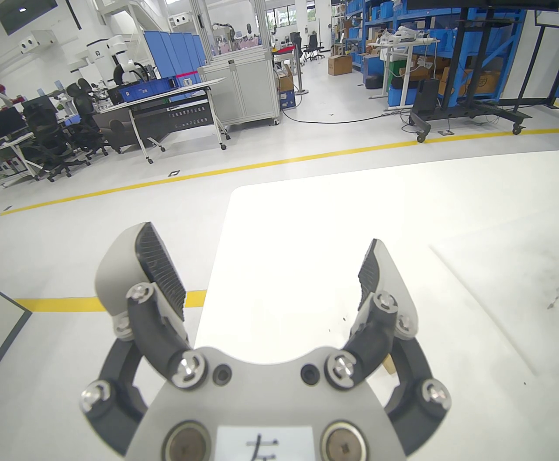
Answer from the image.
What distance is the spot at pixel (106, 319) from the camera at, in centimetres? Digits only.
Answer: 111.4
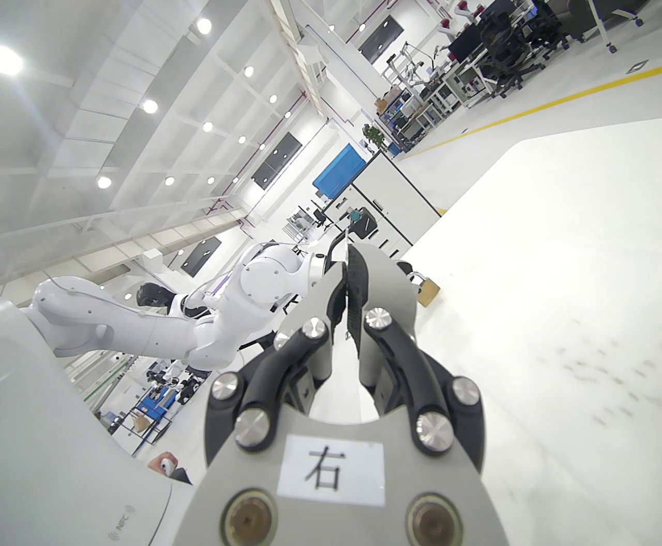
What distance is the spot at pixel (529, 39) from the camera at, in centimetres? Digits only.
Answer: 311.3
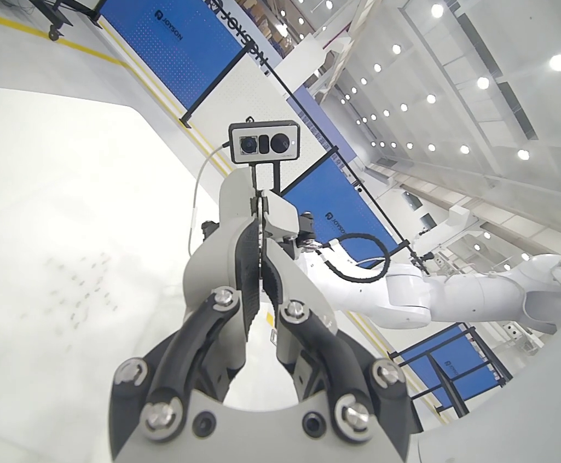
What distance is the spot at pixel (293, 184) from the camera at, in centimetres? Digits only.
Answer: 308.0
